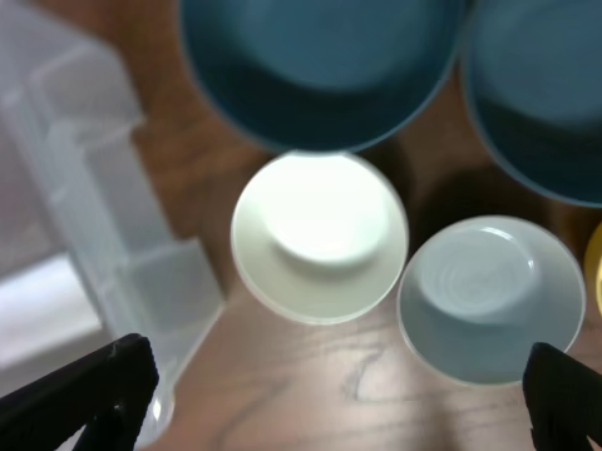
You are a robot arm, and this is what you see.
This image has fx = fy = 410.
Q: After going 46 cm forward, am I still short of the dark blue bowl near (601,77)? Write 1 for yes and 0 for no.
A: 0
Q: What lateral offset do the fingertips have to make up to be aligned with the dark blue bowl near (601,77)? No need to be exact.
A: Should be 18 cm to the right.
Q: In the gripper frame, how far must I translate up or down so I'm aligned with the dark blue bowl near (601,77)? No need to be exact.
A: Just 5 cm up.
